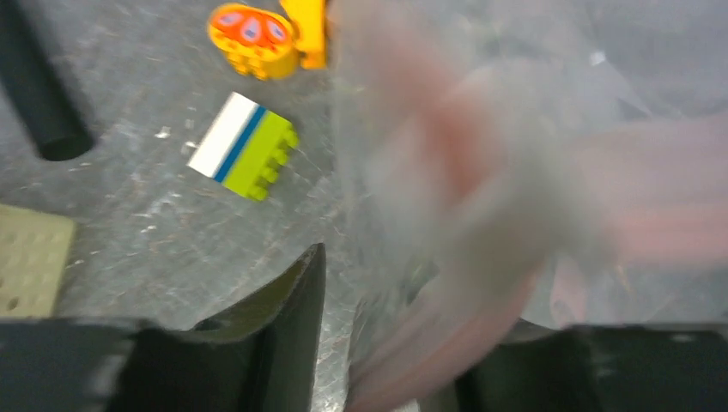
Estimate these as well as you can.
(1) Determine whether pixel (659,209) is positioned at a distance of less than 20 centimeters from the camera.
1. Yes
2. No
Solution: 2
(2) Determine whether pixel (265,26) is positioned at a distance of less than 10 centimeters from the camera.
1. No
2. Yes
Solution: 1
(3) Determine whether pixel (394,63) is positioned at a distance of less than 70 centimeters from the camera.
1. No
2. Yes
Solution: 2
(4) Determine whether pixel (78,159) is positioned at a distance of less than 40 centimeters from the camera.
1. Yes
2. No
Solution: 1
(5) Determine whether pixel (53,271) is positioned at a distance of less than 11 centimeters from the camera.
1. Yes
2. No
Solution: 2
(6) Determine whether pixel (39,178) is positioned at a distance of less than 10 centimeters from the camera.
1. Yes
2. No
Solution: 2
